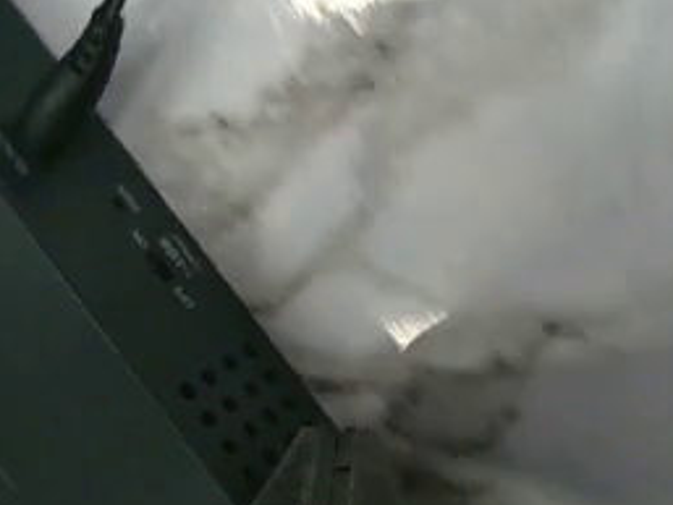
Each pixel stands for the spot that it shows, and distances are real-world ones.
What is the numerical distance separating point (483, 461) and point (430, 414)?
0.010m

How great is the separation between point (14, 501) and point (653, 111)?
0.121 meters

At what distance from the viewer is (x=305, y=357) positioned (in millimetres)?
162

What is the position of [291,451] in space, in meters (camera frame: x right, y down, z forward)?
(-0.006, 0.026, 0.132)

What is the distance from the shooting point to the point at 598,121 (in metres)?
0.123

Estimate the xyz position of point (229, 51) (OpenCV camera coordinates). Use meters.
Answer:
(-0.015, -0.029, 0.150)

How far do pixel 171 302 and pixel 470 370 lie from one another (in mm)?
46

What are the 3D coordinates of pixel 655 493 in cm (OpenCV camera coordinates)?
(4.3, 3.3, 13.5)

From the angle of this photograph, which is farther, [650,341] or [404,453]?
[404,453]

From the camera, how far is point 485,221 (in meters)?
0.136

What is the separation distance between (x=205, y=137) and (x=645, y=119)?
68mm

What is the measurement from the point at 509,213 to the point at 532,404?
0.028m

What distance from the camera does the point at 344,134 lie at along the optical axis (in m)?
0.144

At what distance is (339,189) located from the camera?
0.484 feet

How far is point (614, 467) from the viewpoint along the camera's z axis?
0.451ft

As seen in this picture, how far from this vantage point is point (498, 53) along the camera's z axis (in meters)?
0.127

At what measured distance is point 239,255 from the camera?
0.532ft

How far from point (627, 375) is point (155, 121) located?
0.081m

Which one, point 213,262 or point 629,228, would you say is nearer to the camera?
point 629,228

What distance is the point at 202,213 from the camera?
164 mm
